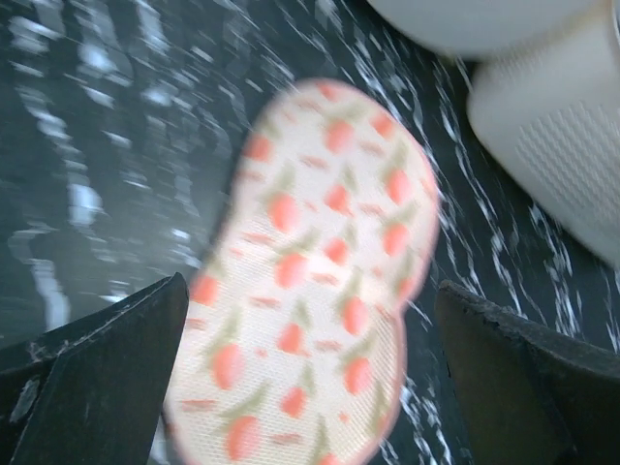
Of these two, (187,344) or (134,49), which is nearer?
(187,344)

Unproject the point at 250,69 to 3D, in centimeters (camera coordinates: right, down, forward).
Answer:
(-5.2, -14.2, 36.5)

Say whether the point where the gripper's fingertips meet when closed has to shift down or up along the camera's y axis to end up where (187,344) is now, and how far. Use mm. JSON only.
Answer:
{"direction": "down", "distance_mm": 52}

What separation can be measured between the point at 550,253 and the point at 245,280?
1.310 ft

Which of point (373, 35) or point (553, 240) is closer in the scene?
point (373, 35)

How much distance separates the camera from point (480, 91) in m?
0.455

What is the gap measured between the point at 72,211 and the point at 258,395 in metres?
0.177

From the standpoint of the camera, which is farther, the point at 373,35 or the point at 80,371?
the point at 373,35

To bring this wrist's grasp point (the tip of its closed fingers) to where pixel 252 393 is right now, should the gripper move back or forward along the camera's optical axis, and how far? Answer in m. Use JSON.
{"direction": "forward", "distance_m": 0.131}

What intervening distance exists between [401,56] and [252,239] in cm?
28.1

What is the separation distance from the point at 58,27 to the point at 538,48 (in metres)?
0.407

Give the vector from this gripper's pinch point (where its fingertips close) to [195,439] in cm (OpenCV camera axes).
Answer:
(-6.9, 10.5, 10.3)

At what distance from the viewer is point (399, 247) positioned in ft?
1.198

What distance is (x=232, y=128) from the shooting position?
348mm

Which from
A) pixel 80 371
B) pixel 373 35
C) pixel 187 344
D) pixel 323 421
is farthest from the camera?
pixel 373 35

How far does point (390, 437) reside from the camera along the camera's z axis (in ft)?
1.189

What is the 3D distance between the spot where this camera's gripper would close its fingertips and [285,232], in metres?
0.172

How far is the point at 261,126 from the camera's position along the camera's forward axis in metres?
0.338

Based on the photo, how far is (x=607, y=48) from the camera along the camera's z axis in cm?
33.0

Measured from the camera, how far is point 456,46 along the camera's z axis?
424 mm

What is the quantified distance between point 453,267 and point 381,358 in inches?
5.69

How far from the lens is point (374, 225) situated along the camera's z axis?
0.357 meters

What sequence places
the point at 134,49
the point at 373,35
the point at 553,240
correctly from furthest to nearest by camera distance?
the point at 553,240 > the point at 373,35 > the point at 134,49

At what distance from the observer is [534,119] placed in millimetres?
410

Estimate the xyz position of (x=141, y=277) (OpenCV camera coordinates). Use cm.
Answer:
(-11.8, 3.2, 29.6)

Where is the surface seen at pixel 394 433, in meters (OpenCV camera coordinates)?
(0.075, 0.177, 0.365)

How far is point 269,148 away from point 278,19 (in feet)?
0.482
